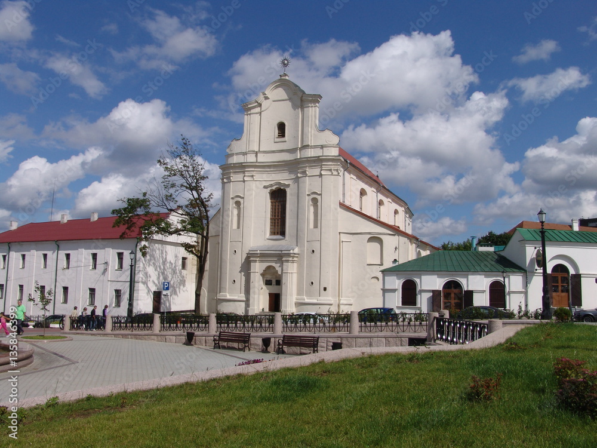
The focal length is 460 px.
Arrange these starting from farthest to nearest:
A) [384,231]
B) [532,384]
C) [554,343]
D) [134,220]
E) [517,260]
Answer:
[134,220] > [384,231] > [517,260] > [554,343] > [532,384]

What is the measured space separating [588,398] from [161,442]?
17.8 ft

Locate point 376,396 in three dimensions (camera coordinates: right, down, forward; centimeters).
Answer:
(122, 270, 718)

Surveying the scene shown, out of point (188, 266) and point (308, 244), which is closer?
point (308, 244)

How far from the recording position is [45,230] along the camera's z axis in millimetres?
47062

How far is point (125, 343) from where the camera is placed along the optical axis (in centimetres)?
2205

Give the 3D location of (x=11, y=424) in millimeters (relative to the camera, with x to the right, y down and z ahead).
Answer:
(-4331, 3024, 6918)

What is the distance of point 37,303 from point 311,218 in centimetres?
2767

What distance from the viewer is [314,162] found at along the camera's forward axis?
3491cm

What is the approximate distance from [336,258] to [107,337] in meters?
16.3

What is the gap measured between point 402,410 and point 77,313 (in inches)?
1556

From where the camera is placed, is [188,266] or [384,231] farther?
[188,266]

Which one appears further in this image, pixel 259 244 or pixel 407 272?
pixel 259 244

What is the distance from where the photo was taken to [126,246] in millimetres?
39562

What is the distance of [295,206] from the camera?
35.4 m

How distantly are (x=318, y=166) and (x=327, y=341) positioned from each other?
17214 mm

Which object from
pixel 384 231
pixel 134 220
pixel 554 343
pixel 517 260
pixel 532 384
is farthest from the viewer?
pixel 134 220

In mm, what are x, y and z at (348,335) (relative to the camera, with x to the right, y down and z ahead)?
(2302, 5080, 20906)

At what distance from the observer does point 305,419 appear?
643 centimetres

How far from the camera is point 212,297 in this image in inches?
1465

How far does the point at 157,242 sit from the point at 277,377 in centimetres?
3351

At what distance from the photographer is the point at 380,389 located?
759 centimetres

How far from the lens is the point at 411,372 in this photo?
877 cm
